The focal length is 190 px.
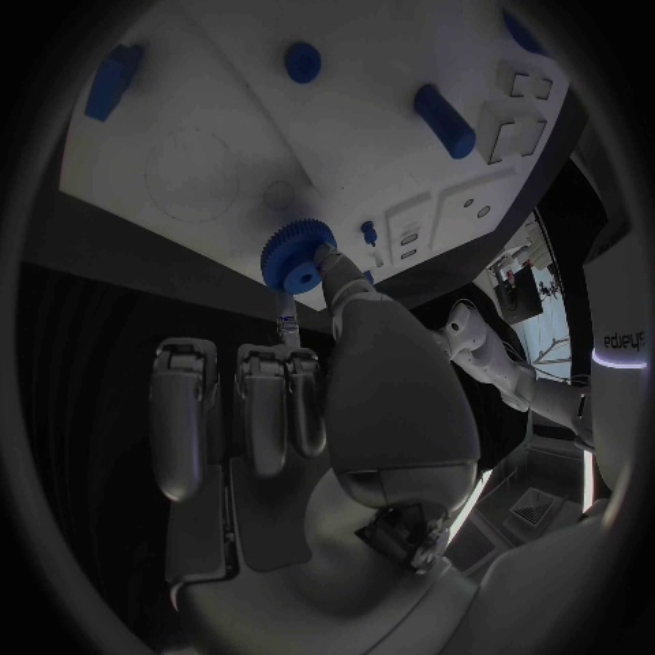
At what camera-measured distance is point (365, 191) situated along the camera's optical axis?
14.1 centimetres

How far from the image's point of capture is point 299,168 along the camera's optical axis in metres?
0.11

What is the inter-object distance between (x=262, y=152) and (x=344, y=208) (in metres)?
0.09

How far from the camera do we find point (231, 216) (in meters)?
0.12

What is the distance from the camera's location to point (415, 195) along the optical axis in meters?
0.15

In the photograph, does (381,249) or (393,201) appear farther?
(381,249)

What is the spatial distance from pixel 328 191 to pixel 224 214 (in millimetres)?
81

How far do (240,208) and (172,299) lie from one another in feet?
0.50

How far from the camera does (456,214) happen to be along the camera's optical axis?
179 millimetres

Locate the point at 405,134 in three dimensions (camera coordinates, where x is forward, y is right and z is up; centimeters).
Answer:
(8.3, 5.1, 9.8)

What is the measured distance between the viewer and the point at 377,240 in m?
0.21

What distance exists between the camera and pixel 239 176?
0.10m

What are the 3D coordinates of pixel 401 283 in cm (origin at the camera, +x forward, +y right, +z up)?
(38.6, 17.5, 8.2)

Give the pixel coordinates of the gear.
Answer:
(291,258)

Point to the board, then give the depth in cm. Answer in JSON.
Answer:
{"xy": [206, 152], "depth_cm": 7.3}

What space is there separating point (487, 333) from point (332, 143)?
0.47 metres

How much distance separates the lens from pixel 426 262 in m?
0.32

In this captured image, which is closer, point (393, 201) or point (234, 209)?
point (234, 209)

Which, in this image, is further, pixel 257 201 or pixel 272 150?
pixel 257 201
